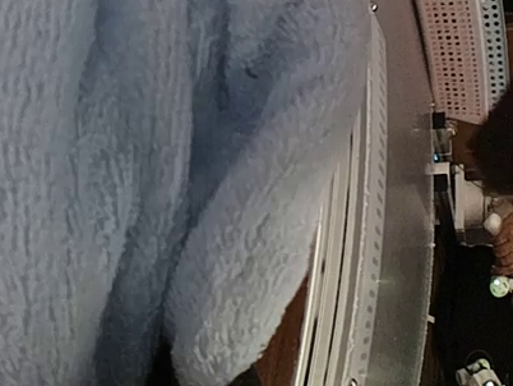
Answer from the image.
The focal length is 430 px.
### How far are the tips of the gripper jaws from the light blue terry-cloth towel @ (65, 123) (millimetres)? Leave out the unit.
65

